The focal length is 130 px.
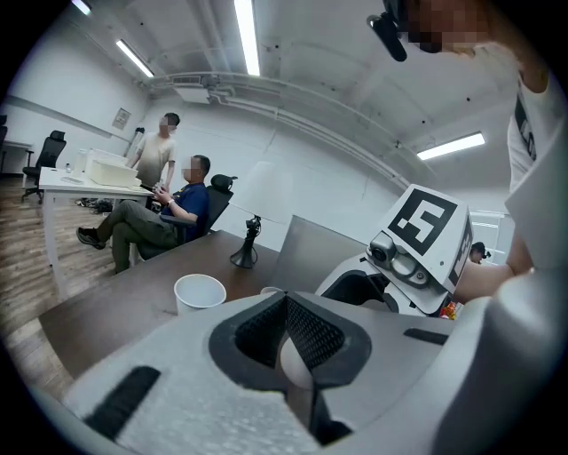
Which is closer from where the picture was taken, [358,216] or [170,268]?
[170,268]

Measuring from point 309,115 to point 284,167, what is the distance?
1304 mm

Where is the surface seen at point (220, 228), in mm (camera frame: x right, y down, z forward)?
(-1359, 56, 2748)

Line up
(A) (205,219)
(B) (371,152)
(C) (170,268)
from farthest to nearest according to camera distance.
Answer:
(B) (371,152), (A) (205,219), (C) (170,268)

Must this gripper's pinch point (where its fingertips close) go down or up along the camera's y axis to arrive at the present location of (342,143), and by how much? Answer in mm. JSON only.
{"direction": "up", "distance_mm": 1665}

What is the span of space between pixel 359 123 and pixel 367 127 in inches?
7.64

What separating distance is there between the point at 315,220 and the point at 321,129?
181.9cm

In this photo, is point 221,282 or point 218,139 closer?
point 221,282

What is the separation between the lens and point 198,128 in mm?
2455

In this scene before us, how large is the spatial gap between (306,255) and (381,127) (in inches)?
104.53

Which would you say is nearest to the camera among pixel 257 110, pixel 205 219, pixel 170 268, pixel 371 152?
pixel 170 268

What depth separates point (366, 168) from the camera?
9.187ft

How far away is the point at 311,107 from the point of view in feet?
7.713

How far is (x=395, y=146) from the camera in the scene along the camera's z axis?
1.671 metres

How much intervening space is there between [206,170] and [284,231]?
204.1 centimetres

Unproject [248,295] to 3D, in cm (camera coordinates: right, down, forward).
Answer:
(-8.9, 18.1, 32.0)

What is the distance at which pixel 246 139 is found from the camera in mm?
2581

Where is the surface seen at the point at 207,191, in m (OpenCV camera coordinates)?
(-0.632, -0.290, 1.010)

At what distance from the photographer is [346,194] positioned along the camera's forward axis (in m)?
2.812

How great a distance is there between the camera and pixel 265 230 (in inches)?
111.40

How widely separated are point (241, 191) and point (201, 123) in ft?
11.952

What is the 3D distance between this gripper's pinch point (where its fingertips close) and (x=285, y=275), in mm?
224

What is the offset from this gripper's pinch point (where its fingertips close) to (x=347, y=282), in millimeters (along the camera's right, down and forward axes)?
(79, 22, 53)

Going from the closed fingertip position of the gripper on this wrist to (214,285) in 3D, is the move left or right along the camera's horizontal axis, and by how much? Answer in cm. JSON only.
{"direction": "left", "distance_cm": 12.2}

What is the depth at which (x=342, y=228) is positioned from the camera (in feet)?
9.426

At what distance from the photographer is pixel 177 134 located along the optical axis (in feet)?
7.924
